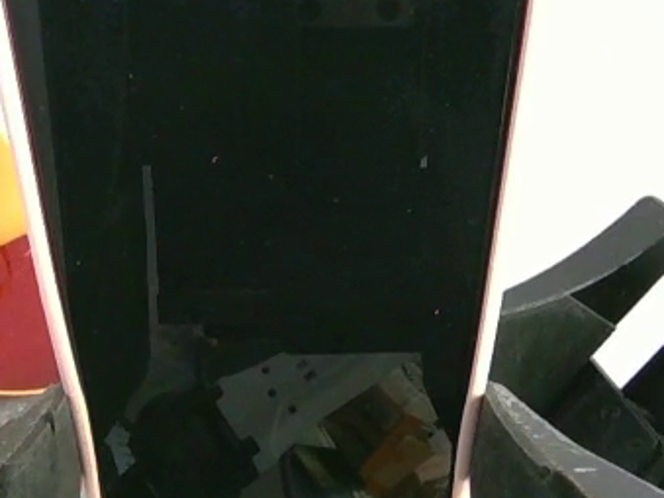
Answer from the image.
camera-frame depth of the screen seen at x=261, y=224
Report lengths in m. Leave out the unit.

0.122

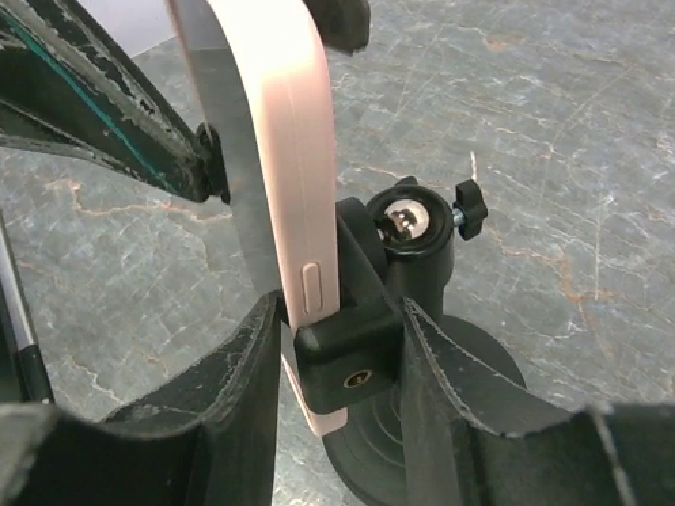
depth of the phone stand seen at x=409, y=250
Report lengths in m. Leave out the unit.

0.147

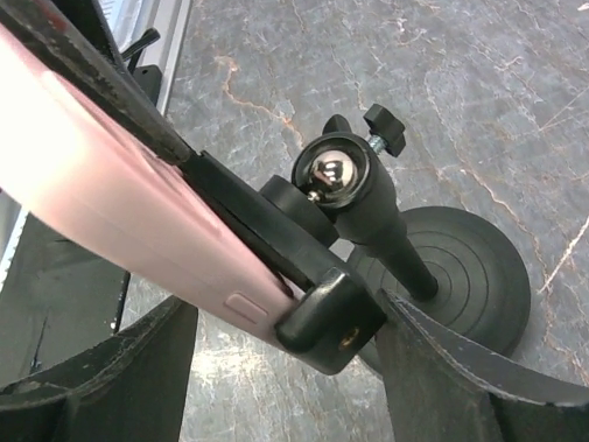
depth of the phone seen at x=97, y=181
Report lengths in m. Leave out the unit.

0.056

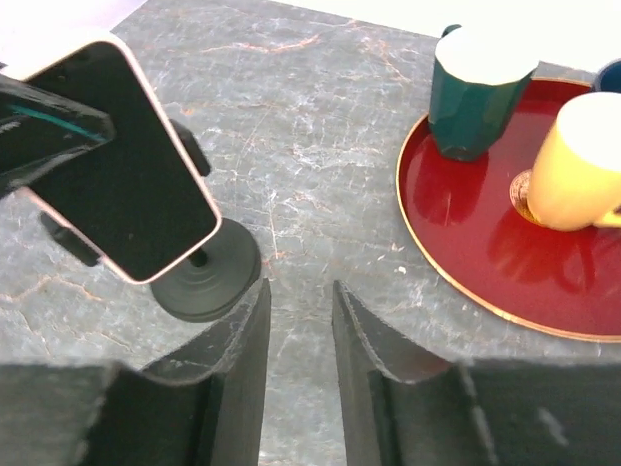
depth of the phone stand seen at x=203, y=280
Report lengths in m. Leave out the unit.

0.362

